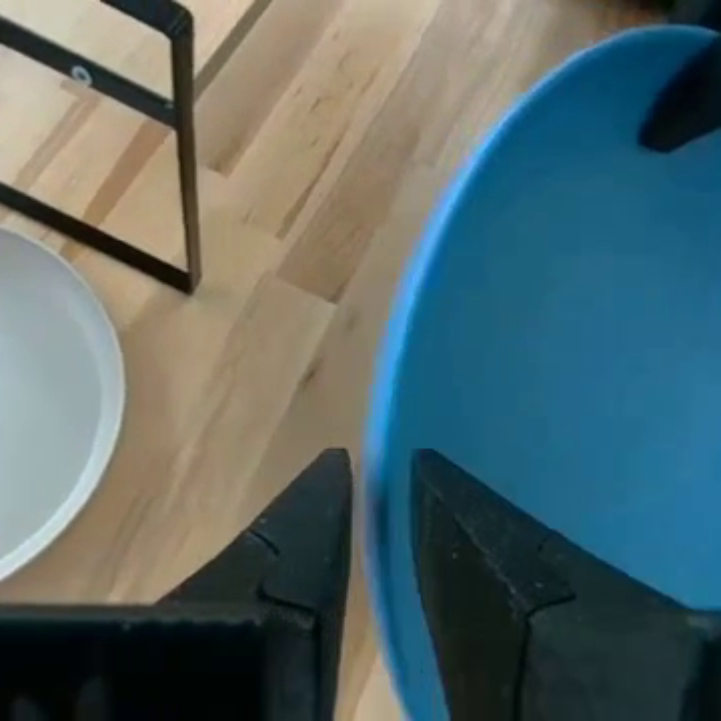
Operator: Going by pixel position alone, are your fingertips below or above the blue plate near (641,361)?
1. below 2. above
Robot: 1
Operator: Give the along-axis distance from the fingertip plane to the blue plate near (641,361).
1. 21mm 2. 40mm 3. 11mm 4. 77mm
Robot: 4
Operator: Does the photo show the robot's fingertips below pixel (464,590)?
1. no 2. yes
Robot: 1
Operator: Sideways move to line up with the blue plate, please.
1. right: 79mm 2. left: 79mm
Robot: 1
